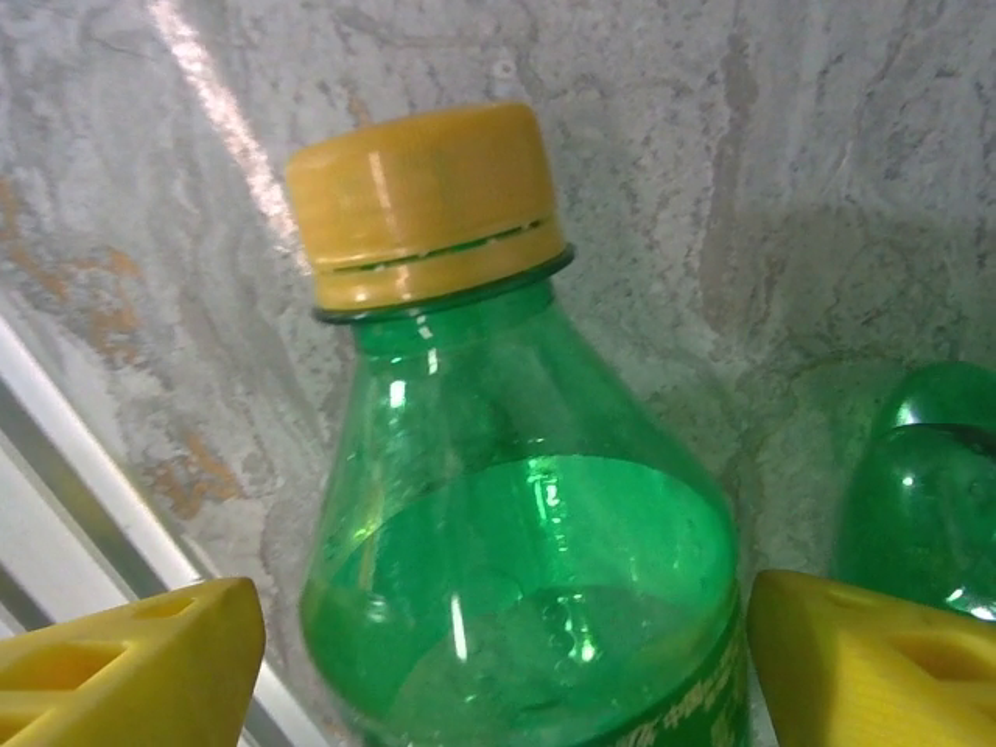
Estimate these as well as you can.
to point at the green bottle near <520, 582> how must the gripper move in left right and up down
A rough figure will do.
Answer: right 1mm; up 19mm
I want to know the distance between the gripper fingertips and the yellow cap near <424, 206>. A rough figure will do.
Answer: 60mm
